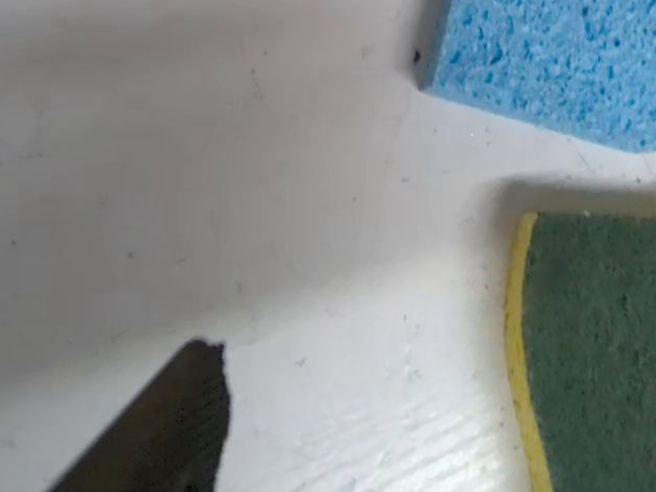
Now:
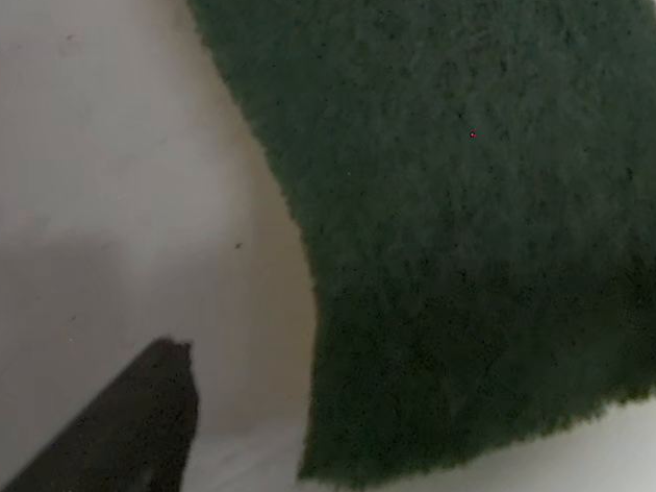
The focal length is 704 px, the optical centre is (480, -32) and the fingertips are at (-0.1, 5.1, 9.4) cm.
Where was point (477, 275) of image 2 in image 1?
out of view
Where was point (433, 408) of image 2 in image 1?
out of view
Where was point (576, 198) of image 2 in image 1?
out of view
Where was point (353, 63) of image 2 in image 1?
[604, 440]
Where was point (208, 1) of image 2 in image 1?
[544, 390]
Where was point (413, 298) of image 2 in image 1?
out of view
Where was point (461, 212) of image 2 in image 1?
out of view
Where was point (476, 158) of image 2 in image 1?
out of view
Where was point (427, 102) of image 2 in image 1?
[636, 472]
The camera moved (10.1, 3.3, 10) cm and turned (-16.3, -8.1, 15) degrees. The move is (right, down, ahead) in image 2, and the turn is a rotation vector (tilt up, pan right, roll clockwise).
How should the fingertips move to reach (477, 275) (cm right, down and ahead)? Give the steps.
Match in image 1: out of view, so can't triangulate
Depth ≈ 10.3 cm
Right of the camera ≈ 0.0 cm
Down from the camera ≈ 4.2 cm
Offset = (right, down, depth) - fingertips = (0.0, 4.2, 10.3) - (-0.1, 5.1, 9.4) = (0.1, -0.9, 0.9) cm
Between the fingers? maybe
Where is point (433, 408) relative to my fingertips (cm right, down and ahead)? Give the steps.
Match in image 1: out of view, so can't triangulate
Depth ≈ 10.2 cm
Right of the camera ≈ -0.7 cm
Down from the camera ≈ 6.0 cm
Offset = (right, down, depth) - fingertips = (-0.7, 6.0, 10.2) - (-0.1, 5.1, 9.4) = (-0.6, 0.9, 0.8) cm
Between the fingers? maybe
